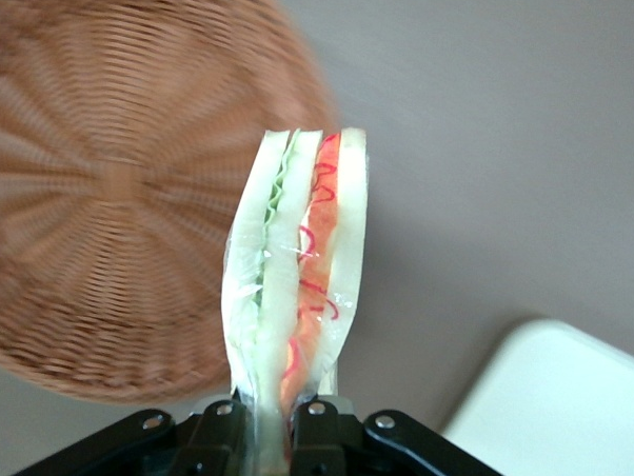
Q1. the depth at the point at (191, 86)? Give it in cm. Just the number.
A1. 27.2

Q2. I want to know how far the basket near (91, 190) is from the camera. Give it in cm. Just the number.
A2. 29.0

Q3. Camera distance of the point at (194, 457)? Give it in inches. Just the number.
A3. 3.5

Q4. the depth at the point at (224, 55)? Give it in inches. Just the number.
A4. 10.4

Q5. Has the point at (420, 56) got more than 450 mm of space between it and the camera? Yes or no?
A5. no

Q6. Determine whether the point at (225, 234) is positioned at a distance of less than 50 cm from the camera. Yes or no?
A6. yes

